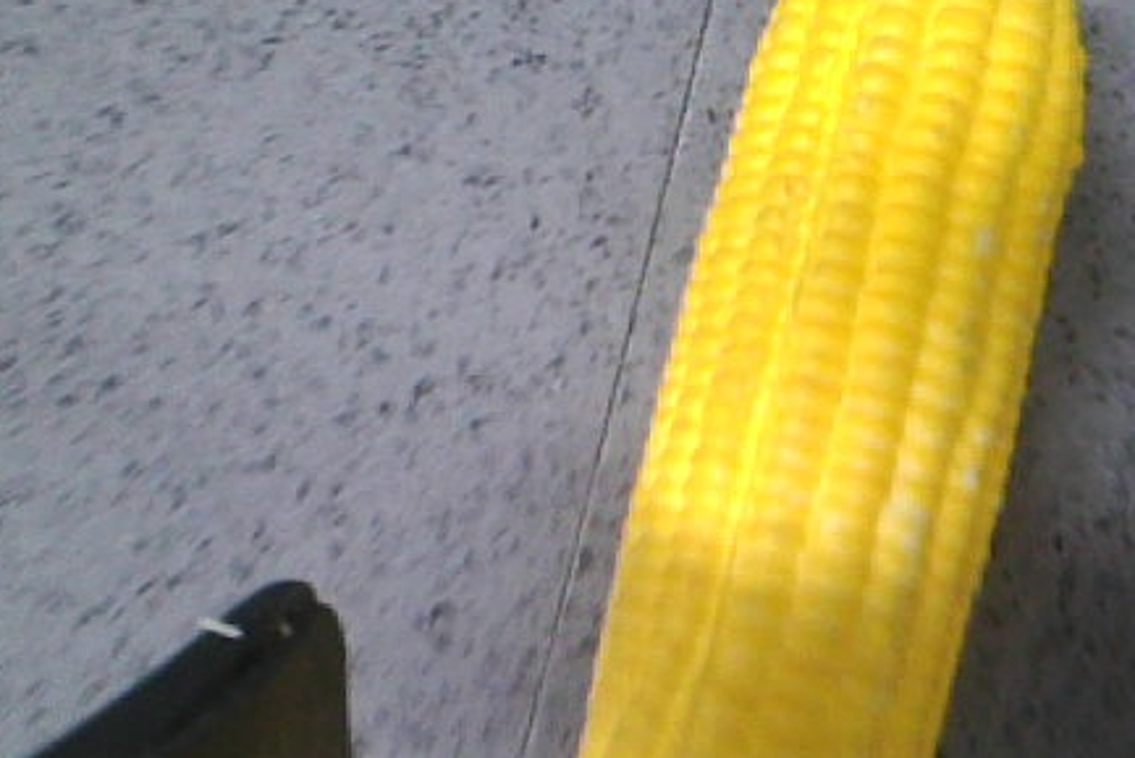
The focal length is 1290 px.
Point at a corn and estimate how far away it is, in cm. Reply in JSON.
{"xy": [832, 436], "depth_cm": 16.2}
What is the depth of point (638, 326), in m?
0.213
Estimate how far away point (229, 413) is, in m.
0.212
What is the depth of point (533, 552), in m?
0.204
